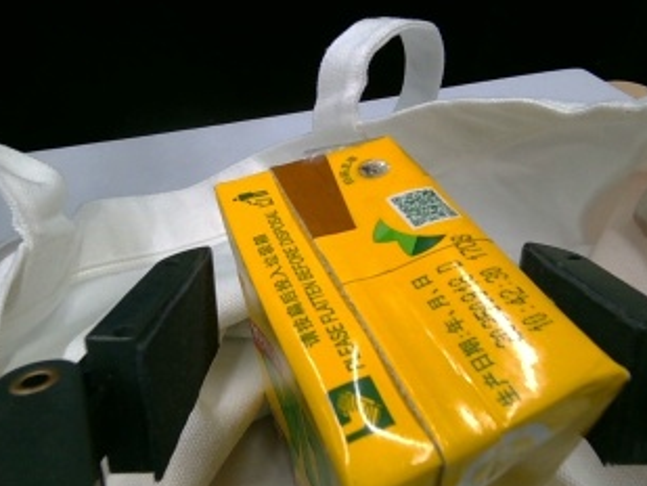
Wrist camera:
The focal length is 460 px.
the depth at the point at (130, 172) in mm? Tell me briefly.
Looks like 283 millimetres.
How far away from the viewer does the yellow juice carton at (388, 306) sit in mm? Tell me briefly.
It's 61 millimetres away.
Could you estimate how far the point at (388, 158) is from the camera in mm? Tell me briefly.
Around 78 millimetres.
Has the point at (84, 185) got more than 200 millimetres of space between it and the camera?
yes
At what distance from the camera does the point at (78, 204) appear in mm? Tell me briefly.
That's 260 millimetres.
